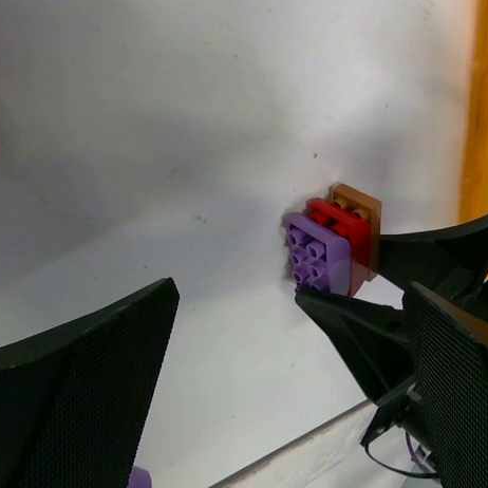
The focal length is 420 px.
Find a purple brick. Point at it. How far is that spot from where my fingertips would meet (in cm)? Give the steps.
Where the fingertips would meet: at (287, 286), depth ≈ 14.9 cm
Purple brick: at (320, 260), depth ≈ 23.7 cm
Ahead = object depth − fingertip depth = 23.7 − 14.9 = 8.8 cm
Right of the fingertips ≈ 1.5 cm
Down from the fingertips ≈ -0.4 cm
Total distance = √(ahead² + right² + down²) = √(8.8² + 1.5² + (-0.4)²) = 8.9 cm
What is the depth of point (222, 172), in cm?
19.8
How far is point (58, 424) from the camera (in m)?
0.080
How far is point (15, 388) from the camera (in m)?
0.068
